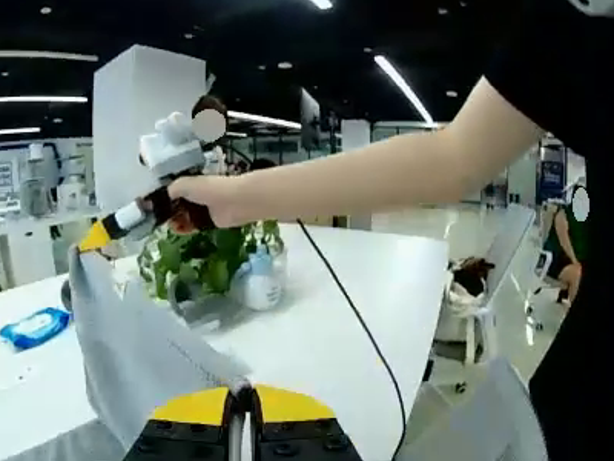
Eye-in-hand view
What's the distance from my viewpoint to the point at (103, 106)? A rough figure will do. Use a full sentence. Seen from the camera, the point at (103, 106) lies at a depth of 3.2 meters.
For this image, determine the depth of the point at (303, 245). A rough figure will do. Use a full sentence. Seen from the camera, the point at (303, 245) lies at a depth of 1.5 meters.
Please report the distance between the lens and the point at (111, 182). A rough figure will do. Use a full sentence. From the look of it, the point at (111, 182) is 3.2 meters from the camera.
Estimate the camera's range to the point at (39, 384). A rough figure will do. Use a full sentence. The distance from the camera to the point at (39, 384) is 0.4 meters.
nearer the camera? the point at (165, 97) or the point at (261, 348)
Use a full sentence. Looking at the point at (165, 97) and the point at (261, 348), the camera sits closer to the point at (261, 348).
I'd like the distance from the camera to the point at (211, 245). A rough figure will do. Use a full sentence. From the lens, the point at (211, 245) is about 0.7 meters away.
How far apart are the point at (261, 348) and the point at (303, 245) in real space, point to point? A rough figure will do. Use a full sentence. The distance of the point at (261, 348) from the point at (303, 245) is about 0.9 meters.
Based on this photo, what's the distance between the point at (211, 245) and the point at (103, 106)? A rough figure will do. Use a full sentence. The distance separating the point at (211, 245) and the point at (103, 106) is roughly 3.7 meters.
